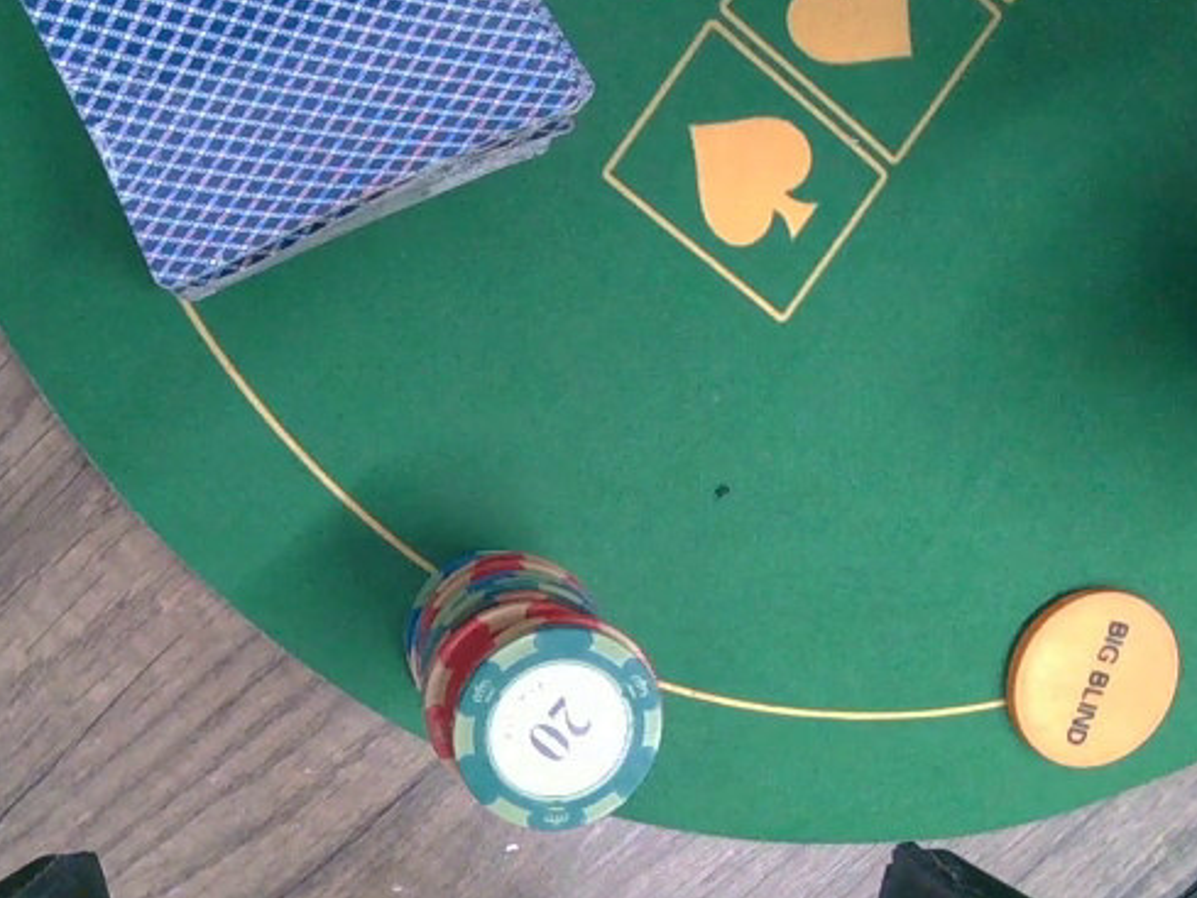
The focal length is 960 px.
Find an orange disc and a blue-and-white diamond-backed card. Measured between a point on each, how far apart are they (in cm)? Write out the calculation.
Orange disc: pixel (1097, 661), depth ≈ 25.3 cm
Blue-and-white diamond-backed card: pixel (270, 108), depth ≈ 17.4 cm
Difference across the image ≈ 23.0 cm
Depth difference = 25.3 − 17.4 = 7.9 cm
Distance = √(difference across the image² + depth difference²) = √(23.0² + 7.9²) = 24.3 cm
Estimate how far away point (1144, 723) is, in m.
0.258
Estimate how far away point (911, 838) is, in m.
0.258
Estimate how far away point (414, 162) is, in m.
0.176
